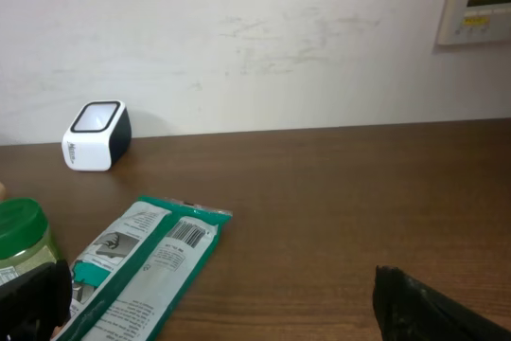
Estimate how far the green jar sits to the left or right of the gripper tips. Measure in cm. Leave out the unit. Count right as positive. -19
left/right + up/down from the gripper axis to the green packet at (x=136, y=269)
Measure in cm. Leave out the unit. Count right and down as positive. [-8, 15]
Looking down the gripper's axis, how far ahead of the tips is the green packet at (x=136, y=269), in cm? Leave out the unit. 17
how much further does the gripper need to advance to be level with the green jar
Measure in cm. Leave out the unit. 15
